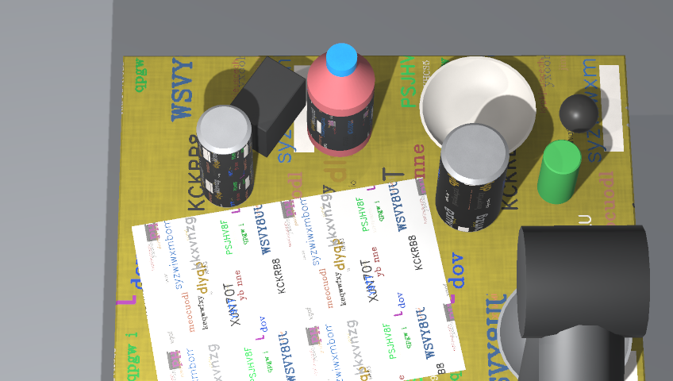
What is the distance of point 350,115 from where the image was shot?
2.490 meters

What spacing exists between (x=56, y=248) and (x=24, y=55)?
0.948 ft

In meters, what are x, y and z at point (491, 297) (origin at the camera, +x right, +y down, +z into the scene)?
(0.153, 0.106, 2.514)

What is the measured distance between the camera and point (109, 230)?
3340 millimetres

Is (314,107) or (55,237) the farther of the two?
(55,237)

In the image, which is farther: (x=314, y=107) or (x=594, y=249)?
(x=314, y=107)

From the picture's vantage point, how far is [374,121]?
8.502ft

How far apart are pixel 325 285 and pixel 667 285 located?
3.005ft

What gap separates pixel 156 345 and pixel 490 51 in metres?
1.096

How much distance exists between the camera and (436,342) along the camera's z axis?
249.3 centimetres

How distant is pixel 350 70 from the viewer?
244.4 cm

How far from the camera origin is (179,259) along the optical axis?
2.526 metres

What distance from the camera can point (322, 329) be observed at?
8.193ft

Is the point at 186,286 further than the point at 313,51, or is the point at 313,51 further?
the point at 313,51

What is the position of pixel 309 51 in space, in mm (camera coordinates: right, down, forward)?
(-36, -188, 3453)

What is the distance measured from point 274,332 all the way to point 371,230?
14.6cm

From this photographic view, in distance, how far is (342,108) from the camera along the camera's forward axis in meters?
2.474
